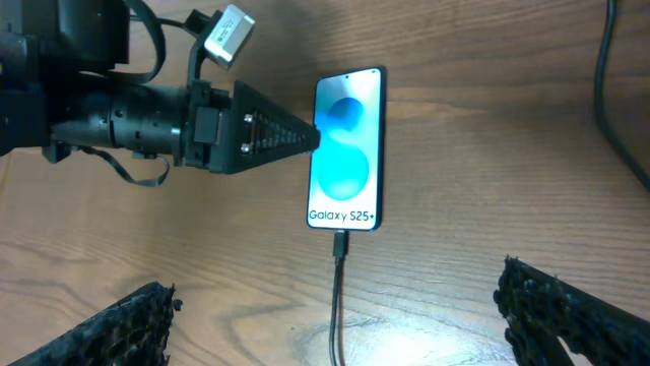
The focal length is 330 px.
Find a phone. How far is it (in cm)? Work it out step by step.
Pixel: (346, 174)
Opposite edges: (343, 229), (349, 72)
Apparent size = √((349 - 343)² + (229 - 72)²) = 157 px
Actual size ≈ 15.7 cm
Distance = focal length × actual size / apparent size = 330 × 15.7 / 157 = 33.0 cm
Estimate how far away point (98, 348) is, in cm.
6.8
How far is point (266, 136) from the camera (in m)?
0.247
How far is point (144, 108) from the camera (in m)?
0.243
